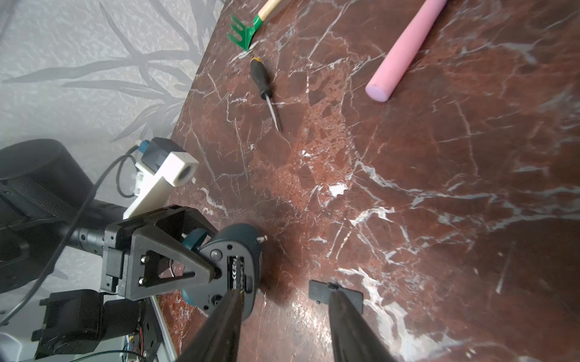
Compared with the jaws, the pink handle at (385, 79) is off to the right.
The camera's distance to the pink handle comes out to 0.202 m.
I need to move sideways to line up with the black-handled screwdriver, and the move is 0.045 m left.
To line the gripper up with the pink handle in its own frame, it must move 0.083 m up.
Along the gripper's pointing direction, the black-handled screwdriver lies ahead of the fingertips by 0.326 m.
